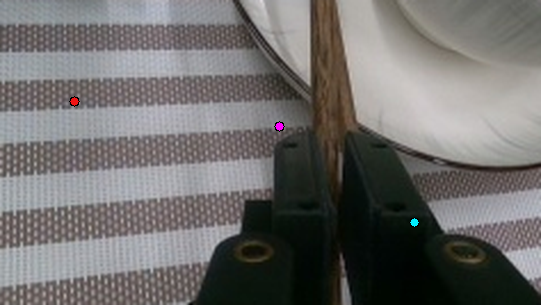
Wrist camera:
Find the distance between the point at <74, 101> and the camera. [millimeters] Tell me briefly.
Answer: 169 millimeters or so.
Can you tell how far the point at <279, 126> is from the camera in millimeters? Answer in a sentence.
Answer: Its depth is about 183 millimeters.
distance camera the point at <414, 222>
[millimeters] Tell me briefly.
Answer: Somewhere near 75 millimeters.
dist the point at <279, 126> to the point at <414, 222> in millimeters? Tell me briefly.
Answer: ~112 millimeters
